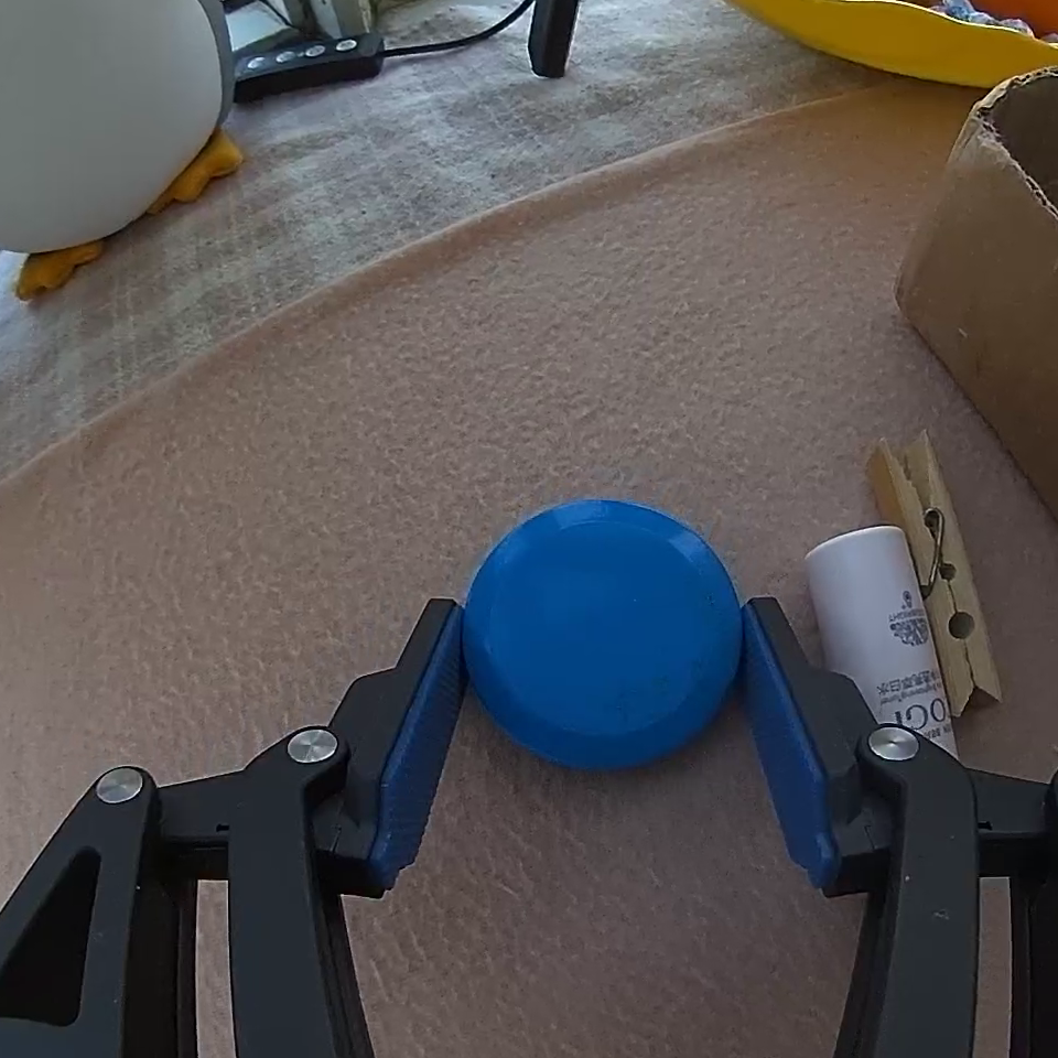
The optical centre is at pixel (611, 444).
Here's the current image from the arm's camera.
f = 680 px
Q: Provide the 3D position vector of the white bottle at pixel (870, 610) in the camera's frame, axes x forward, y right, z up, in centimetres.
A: (10.6, 4.5, -2.9)
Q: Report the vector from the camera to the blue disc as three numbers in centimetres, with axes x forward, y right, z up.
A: (10.7, 0.0, -2.9)
